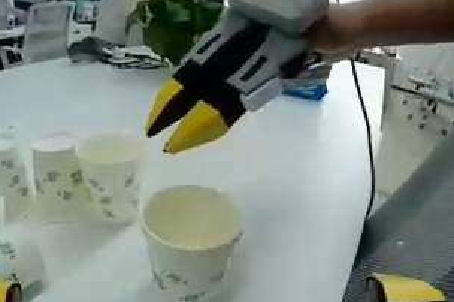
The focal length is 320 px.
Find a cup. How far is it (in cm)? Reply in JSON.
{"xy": [190, 220], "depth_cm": 23.7}
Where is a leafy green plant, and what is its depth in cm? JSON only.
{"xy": [173, 17], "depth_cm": 80.9}
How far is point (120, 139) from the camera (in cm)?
33.8
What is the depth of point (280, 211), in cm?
37.0
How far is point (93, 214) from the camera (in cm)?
34.0
